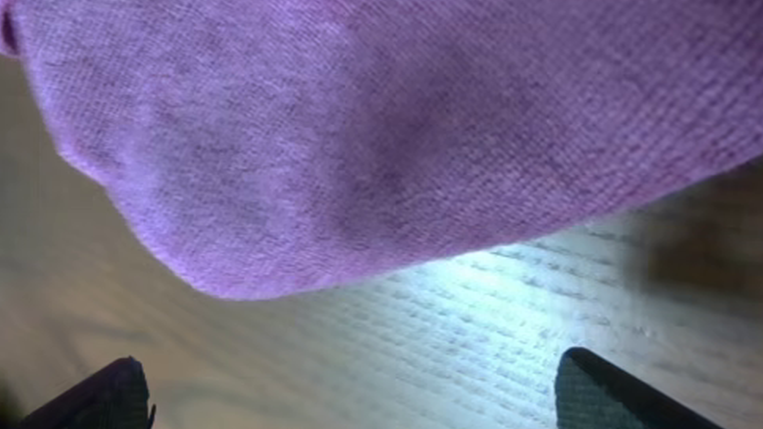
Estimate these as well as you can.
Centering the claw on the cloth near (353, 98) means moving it 0 cm right and 5 cm up.
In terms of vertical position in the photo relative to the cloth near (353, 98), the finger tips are further down.
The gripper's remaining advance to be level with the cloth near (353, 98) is 4 cm.
